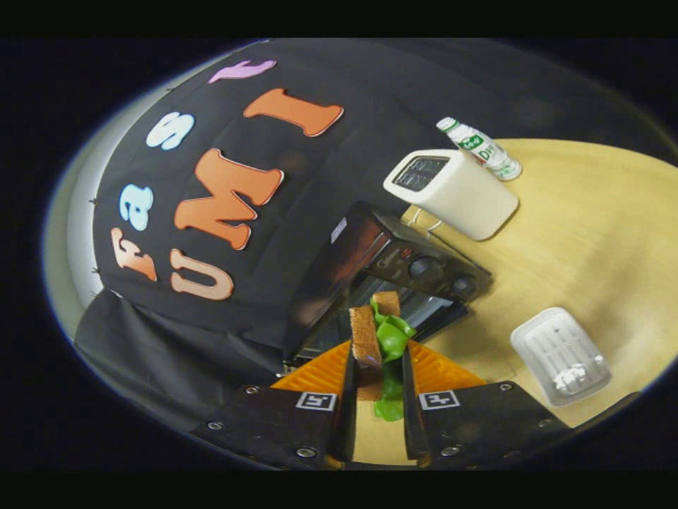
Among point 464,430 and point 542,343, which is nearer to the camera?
point 464,430

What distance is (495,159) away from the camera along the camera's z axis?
0.298 m

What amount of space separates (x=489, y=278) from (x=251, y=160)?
2.150 ft

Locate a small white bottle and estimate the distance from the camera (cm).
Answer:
[480, 148], 29.4 cm

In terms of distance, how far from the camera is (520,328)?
0.185m

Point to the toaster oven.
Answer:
(383, 283)

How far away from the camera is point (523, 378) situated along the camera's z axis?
164 mm

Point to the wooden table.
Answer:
(599, 233)

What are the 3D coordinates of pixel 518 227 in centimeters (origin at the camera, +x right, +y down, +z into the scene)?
(26.9, -5.1, 27.3)

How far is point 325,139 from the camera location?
56.5 cm

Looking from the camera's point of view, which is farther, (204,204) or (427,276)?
(204,204)

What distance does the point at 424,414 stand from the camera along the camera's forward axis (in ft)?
0.180

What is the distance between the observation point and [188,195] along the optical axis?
23.75 inches

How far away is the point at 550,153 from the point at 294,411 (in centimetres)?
51.7

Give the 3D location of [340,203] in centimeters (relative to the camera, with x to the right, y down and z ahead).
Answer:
(0.0, -17.2, 67.7)

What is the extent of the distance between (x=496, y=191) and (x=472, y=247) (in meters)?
0.122

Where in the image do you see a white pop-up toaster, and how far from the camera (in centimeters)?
(454, 191), 27.6 centimeters

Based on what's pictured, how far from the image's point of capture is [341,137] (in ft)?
1.851

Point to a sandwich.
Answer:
(376, 339)

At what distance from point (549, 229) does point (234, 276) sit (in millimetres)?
900

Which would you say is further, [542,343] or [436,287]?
[436,287]

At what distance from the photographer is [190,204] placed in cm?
62.3

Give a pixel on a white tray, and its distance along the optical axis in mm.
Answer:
[560,355], 131 mm
